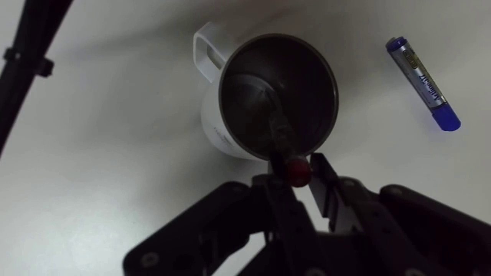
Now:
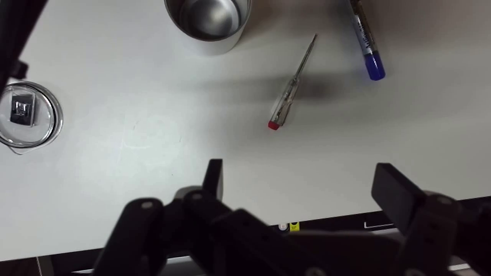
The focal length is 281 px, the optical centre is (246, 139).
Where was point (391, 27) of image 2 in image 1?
[442, 68]
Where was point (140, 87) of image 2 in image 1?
hidden
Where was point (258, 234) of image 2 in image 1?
on the gripper
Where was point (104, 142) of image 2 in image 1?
out of view
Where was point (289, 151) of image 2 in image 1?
hidden
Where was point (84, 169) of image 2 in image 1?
out of view
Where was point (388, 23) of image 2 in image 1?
[439, 66]
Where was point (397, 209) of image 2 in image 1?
on the gripper
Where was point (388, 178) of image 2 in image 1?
on the gripper
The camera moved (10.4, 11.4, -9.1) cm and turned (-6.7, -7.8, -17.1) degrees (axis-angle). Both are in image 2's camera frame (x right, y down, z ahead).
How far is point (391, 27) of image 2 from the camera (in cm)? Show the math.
Same point in image 1: (442, 68)
Lens distortion: small
Without the rotation = (442, 68) rotated by (6.7, 7.8, 17.1) degrees = (531, 99)
Disparity in x = 531 - 391 = 140 px
Pixels from centre = 531 - 246 = 285 px
Depth = (focal length * move right - pixels from centre * move ahead) / disparity = (281 * 10.4 - 285 * (-9.1)) / 140 = (2922.4 - (-2593.5)) / 140 = 5515.9 / 140 = 39.4 cm
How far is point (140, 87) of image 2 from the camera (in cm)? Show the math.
Same point in image 1: hidden, so can't triangulate
Depth by eye ~ 36.6 cm
